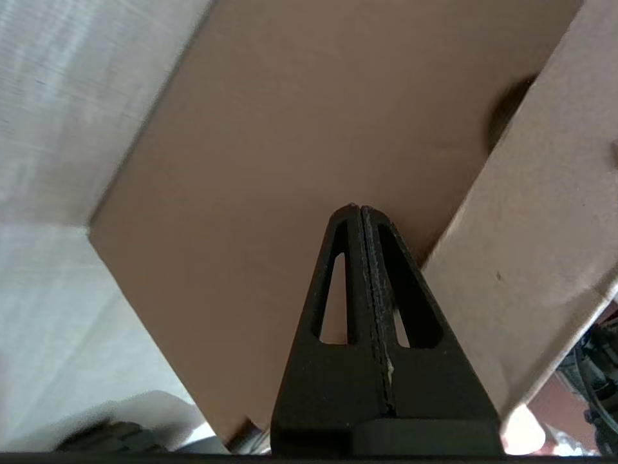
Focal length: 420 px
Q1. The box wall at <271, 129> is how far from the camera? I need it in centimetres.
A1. about 15.6 centimetres

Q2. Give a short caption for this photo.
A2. Gripper over brown cardboard

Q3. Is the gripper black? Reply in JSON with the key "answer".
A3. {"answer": "yes"}

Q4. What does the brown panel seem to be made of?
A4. It seems to be made of cardboard.

